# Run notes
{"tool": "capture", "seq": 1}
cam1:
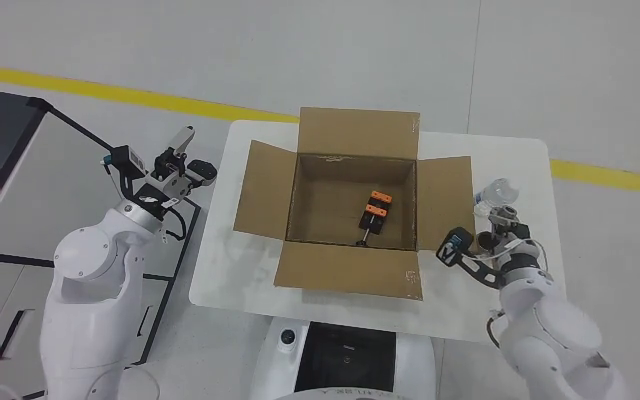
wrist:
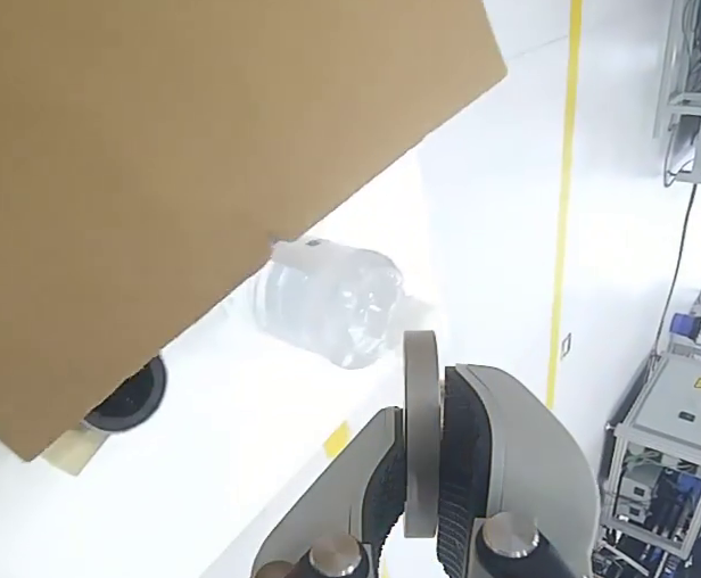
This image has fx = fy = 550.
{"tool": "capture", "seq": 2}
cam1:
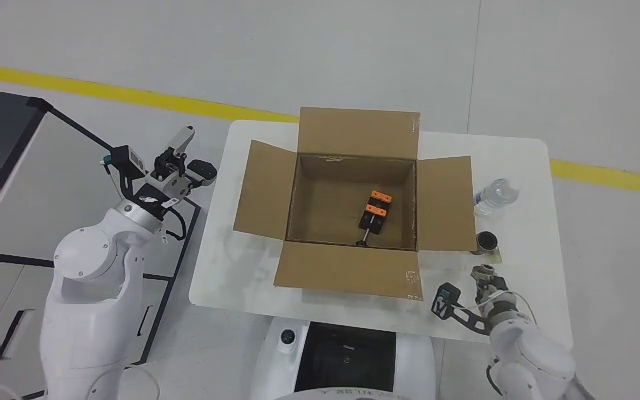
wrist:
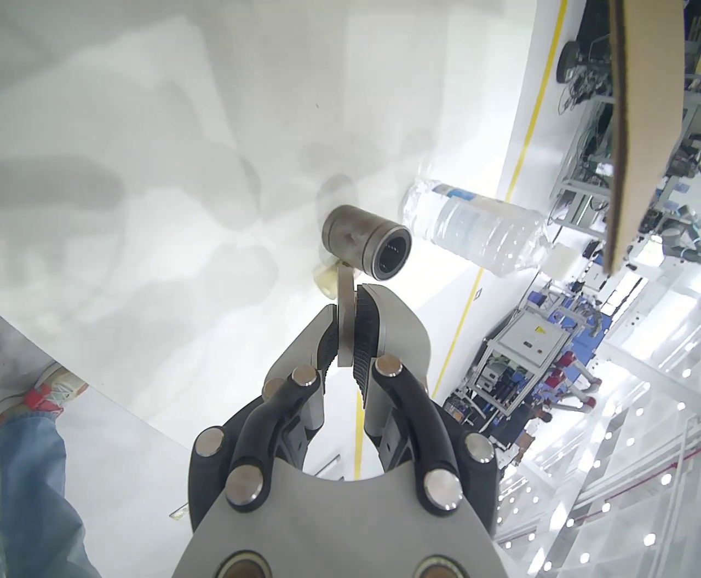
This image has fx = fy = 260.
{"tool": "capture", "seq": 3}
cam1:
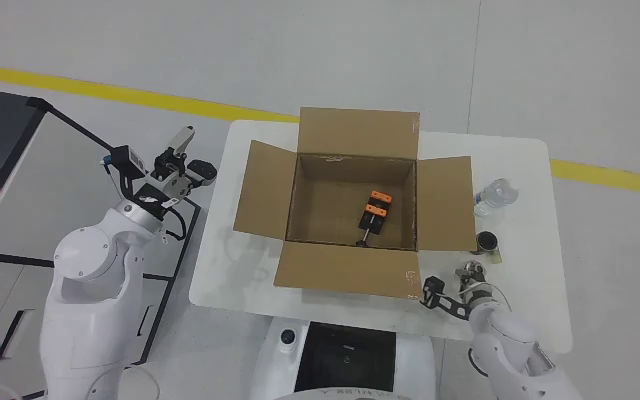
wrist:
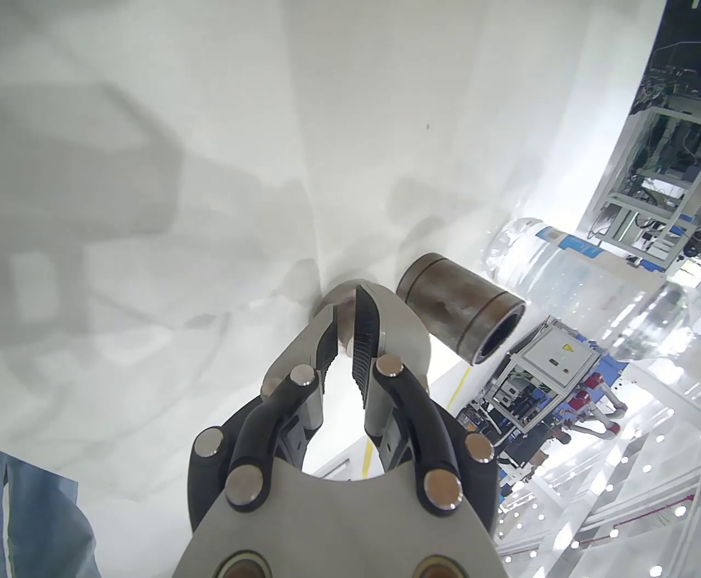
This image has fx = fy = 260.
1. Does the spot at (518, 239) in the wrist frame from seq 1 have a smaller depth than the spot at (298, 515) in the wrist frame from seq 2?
no
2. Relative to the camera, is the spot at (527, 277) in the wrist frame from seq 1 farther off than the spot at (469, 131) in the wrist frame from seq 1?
yes
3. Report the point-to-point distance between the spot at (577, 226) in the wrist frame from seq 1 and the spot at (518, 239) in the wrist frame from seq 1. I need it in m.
0.60
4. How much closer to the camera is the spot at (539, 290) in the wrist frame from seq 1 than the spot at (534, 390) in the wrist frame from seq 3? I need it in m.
1.43
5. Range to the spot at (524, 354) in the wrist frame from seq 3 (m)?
3.83
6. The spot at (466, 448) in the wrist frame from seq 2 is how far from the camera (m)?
0.07
